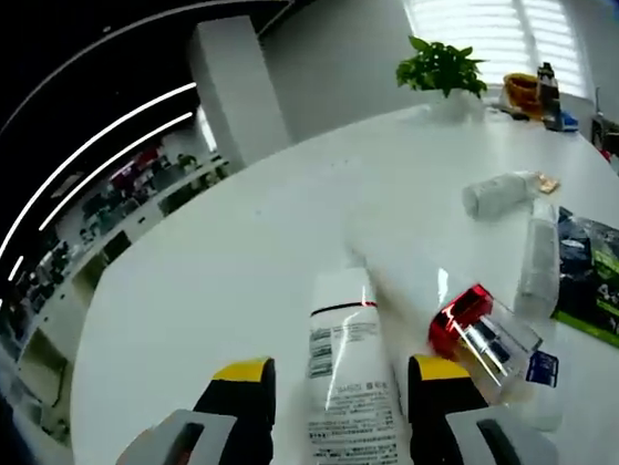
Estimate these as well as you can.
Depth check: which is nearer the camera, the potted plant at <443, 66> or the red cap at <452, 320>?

The red cap.

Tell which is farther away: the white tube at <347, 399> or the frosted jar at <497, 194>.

The frosted jar.

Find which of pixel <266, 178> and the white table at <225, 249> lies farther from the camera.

Pixel <266, 178>.

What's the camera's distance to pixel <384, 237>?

About 21.7 cm.

